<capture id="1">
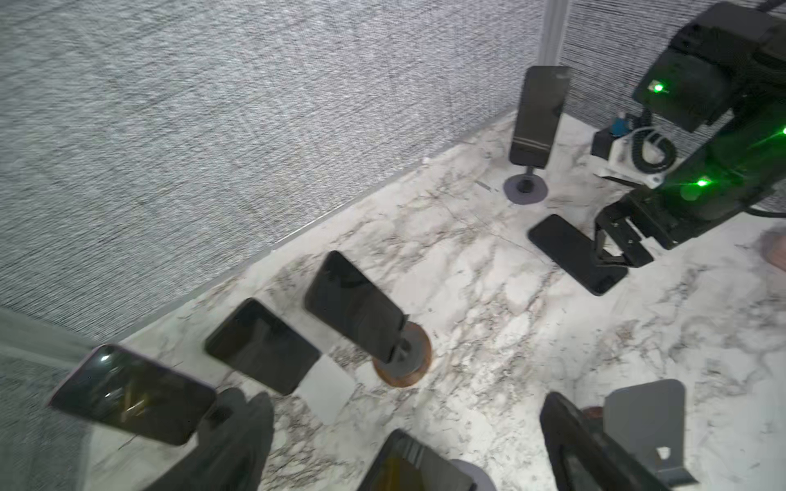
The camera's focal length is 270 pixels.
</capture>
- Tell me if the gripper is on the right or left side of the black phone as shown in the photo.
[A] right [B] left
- [A] right
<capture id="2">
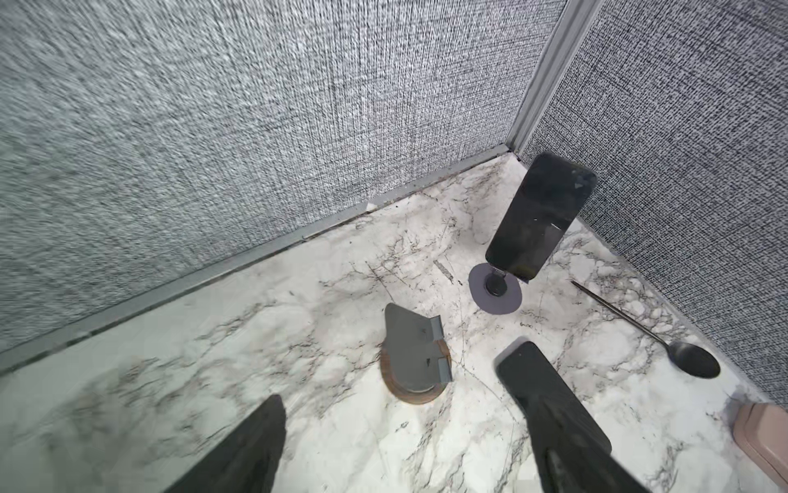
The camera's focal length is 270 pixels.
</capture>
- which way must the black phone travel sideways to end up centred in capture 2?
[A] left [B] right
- [A] left
